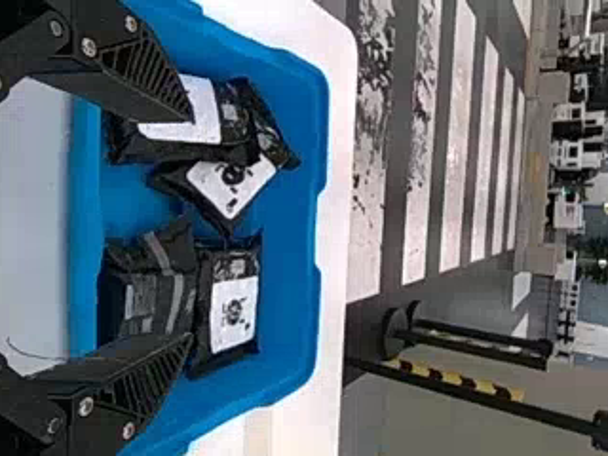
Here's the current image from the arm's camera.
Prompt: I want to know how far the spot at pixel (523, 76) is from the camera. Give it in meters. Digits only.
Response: 5.559

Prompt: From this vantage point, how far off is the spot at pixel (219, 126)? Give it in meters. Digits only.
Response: 0.340

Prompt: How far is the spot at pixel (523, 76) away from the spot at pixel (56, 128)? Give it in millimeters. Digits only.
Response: 6546

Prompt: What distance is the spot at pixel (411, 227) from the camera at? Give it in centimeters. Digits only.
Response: 274.6

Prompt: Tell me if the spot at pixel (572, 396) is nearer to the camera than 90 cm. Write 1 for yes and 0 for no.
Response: 0

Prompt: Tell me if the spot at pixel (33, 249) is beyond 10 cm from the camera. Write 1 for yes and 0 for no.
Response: 1

